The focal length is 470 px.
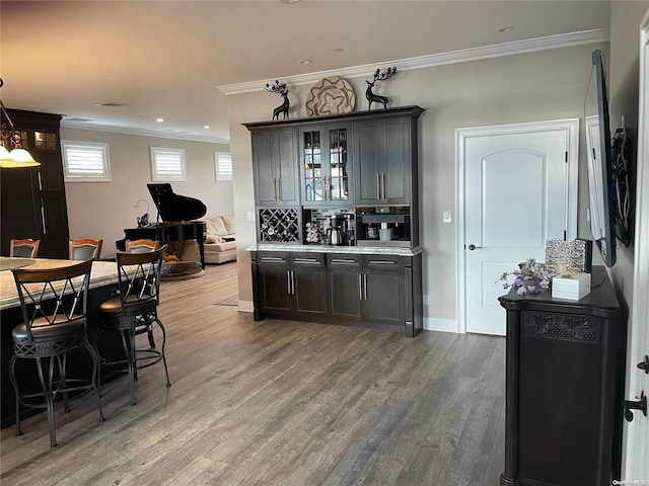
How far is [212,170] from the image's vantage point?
11930 mm

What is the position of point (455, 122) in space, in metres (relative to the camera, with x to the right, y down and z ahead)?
(1.35, -1.24, 4.78)

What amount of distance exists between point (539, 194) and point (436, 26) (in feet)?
6.12

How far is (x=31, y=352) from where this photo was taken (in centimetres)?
293

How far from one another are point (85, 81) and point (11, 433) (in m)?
3.85

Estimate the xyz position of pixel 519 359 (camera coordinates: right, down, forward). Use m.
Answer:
(0.94, 0.56, 2.24)

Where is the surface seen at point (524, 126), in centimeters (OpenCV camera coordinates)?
(192, -113, 447)

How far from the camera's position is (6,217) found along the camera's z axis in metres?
6.82

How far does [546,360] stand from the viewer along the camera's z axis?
7.20ft

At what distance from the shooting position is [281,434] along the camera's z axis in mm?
3025

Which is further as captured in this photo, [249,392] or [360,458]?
[249,392]

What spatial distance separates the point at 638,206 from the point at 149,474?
8.90 ft

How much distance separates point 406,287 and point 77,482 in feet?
10.9

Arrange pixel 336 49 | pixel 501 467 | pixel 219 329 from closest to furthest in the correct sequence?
pixel 501 467, pixel 336 49, pixel 219 329

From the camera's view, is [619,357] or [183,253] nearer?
[619,357]

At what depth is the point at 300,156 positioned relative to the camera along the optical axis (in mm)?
5355

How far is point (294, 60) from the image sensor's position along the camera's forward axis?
4.70m

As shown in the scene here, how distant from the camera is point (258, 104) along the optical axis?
5.76 meters

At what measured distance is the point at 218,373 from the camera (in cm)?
409

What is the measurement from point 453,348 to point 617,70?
2.88 metres

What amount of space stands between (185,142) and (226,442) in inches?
363

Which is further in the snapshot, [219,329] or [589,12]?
[219,329]

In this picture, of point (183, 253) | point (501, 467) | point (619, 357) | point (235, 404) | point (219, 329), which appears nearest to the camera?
point (619, 357)
